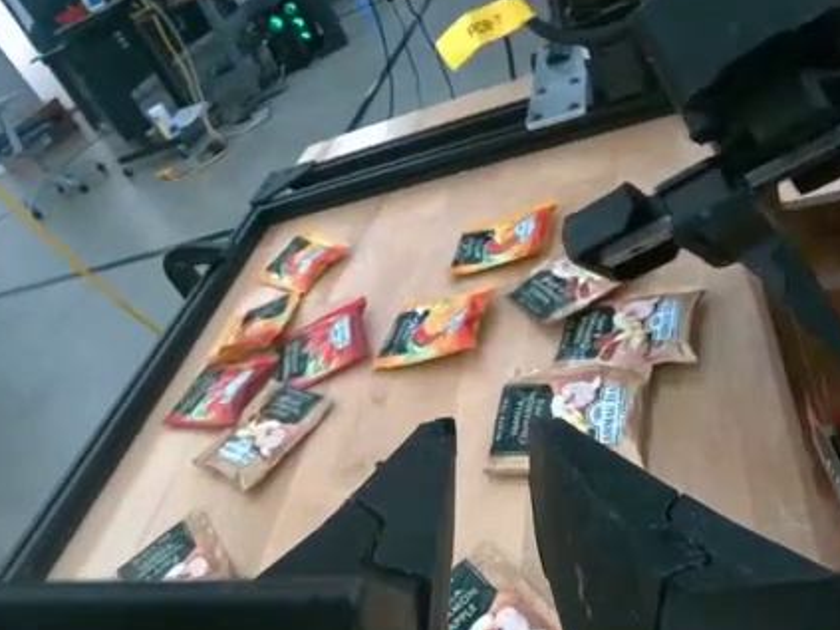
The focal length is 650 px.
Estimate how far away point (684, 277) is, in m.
0.364
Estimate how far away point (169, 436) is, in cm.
44.9
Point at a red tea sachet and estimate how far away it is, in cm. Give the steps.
Location: (324, 346)
Edges: (279, 369), (362, 327)
Size in the image = sqrt((362 - 279)^2 + (369 - 327)^2) = 93 px
True size: about 6.8 cm
Distance from the camera = focal length * true size / size in the image = 650 * 6.8 / 93 = 47.5 cm
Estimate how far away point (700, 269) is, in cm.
36.4
